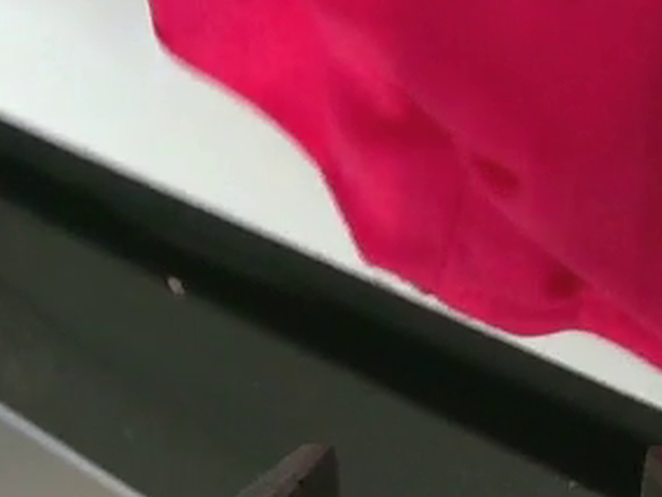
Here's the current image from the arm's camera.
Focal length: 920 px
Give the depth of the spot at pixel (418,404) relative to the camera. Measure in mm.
286 mm
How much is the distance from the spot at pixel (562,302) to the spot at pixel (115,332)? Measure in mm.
249 mm
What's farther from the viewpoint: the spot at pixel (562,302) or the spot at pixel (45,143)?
the spot at pixel (45,143)
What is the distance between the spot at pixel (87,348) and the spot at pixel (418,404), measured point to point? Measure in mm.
200 mm
